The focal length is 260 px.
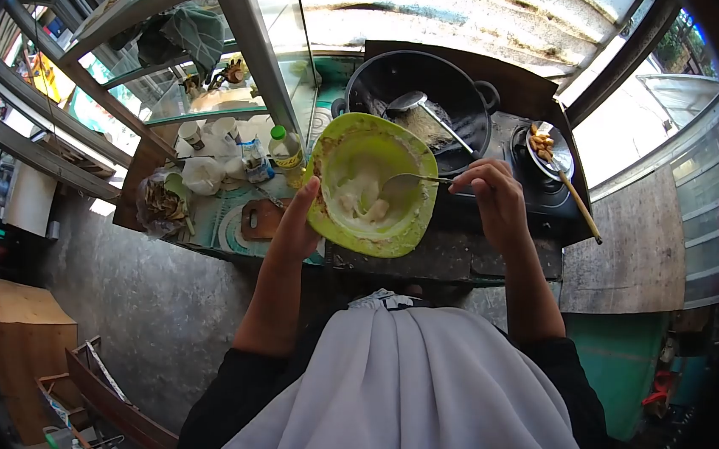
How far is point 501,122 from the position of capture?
28.92 inches

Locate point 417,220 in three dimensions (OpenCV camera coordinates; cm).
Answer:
(7.7, -0.5, 33.9)

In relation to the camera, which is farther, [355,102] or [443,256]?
[443,256]

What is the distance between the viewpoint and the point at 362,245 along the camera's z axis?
0.310m

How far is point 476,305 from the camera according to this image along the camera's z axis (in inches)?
58.13

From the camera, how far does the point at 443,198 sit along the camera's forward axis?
2.332 ft

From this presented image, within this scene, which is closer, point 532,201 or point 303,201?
point 303,201

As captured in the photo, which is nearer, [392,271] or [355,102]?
[355,102]

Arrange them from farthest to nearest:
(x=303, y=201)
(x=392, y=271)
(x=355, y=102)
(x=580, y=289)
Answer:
(x=580, y=289)
(x=392, y=271)
(x=355, y=102)
(x=303, y=201)

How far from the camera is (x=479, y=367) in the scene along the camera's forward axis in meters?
0.181

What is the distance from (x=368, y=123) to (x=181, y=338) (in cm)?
186.7

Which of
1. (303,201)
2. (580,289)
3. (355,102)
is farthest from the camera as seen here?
(580,289)

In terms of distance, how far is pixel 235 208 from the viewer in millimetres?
711

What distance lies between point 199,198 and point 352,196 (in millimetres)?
642

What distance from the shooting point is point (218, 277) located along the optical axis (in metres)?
1.442

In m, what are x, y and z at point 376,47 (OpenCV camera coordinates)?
(0.057, -0.505, 0.621)

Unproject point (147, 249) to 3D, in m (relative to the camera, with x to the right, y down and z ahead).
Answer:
(-1.640, 0.210, 1.529)

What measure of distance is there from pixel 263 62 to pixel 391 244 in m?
0.356

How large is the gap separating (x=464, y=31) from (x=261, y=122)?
700 millimetres

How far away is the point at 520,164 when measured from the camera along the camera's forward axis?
700 millimetres

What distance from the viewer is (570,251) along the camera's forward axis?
1.614m

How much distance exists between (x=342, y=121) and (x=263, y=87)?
23.1cm

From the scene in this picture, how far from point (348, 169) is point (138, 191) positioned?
28.87 inches
